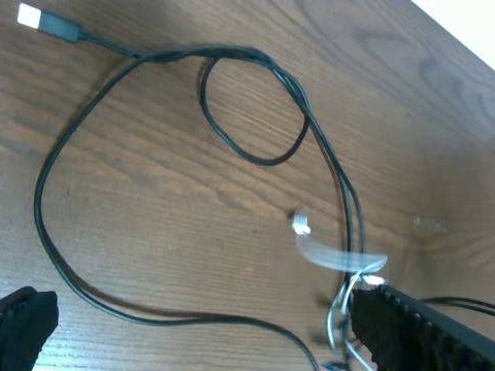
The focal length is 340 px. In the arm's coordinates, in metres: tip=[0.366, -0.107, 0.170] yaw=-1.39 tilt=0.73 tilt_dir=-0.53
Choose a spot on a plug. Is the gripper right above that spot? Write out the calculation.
Plug: at (53, 25)
Going straight down, the gripper lands at: (85, 246)
Gap right in the image: about -0.028 m
Gap up in the image: about 0.162 m
Image right, in the arm's axes = (cos(yaw), sin(yaw)) = (cos(-1.39), sin(-1.39)) = (0.180, -0.984)
Image up, in the arm's axes = (-sin(yaw), cos(yaw)) = (0.984, 0.180)
Move = gap right * image right + gap up * image up = -0.028 * (0.180, -0.984) + 0.162 * (0.984, 0.180) = (0.154, 0.057) m
New position = tip + move = (0.366, -0.107) + (0.154, 0.057) = (0.520, -0.050) m
Distance to move = sqrt(0.154^2 + 0.057^2) = 0.164 m
Lined up (within 0.02 m)? 0.164 >= 0.02, so no
